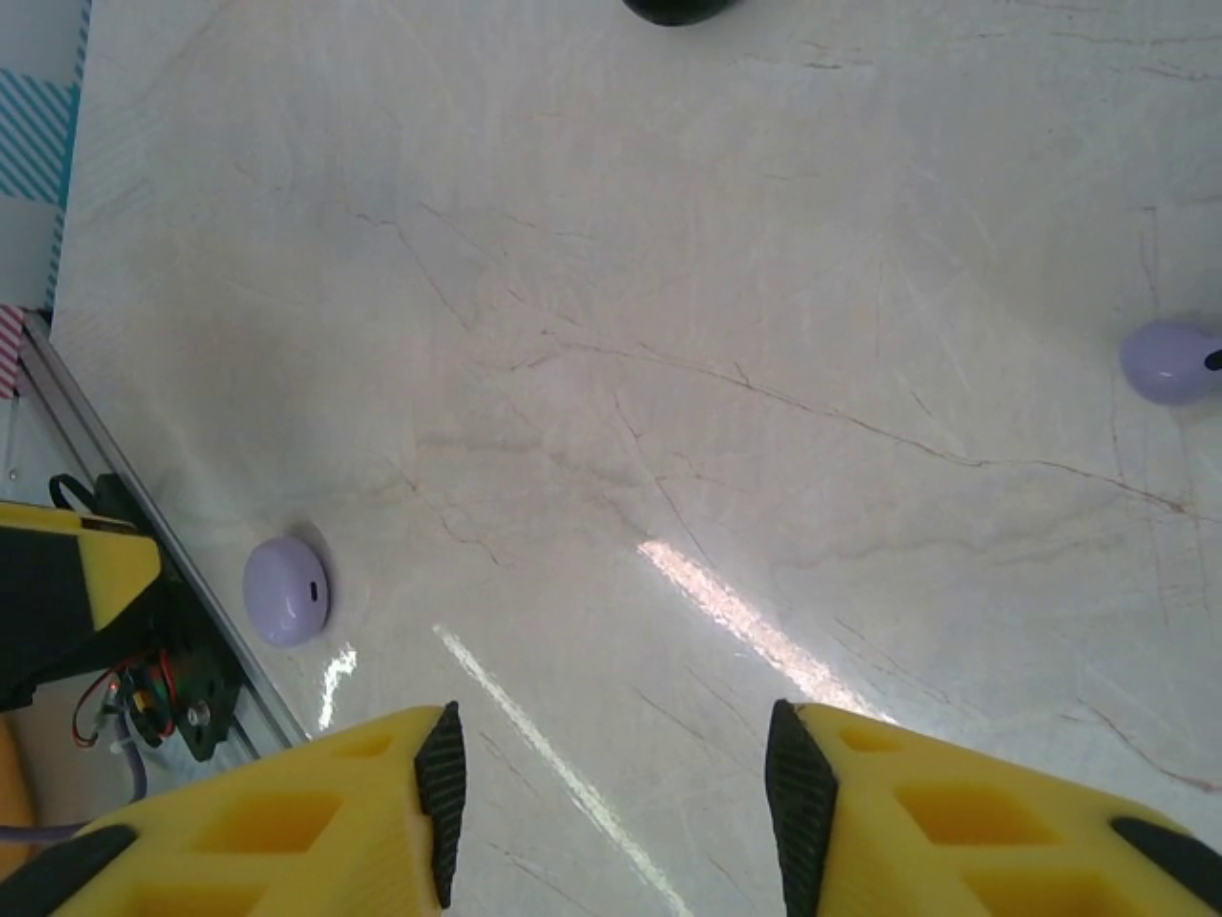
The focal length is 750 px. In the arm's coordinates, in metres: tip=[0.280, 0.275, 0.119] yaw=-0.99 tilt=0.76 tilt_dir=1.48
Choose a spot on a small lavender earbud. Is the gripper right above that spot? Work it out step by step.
Small lavender earbud: at (1169, 358)
Going straight down, the gripper lands at: (885, 597)
Offset right in the image ≈ 0.055 m
Offset up in the image ≈ 0.051 m
Image right, in the arm's axes = (cos(yaw), sin(yaw)) = (cos(-0.99), sin(-0.99)) = (0.549, -0.836)
Image up, in the arm's axes = (-sin(yaw), cos(yaw)) = (0.836, 0.549)
Move = offset right × image right + offset up × image up = 0.055 × (0.549, -0.836) + 0.051 × (0.836, 0.549) = (0.073, -0.018) m
Target = tip + move = (0.280, 0.275) + (0.073, -0.018) = (0.353, 0.257) m
Length of the move = √(0.073² + (-0.018)²) = 0.075 m
Lined up (within 0.02 m)? 0.075 ≥ 0.02, so no
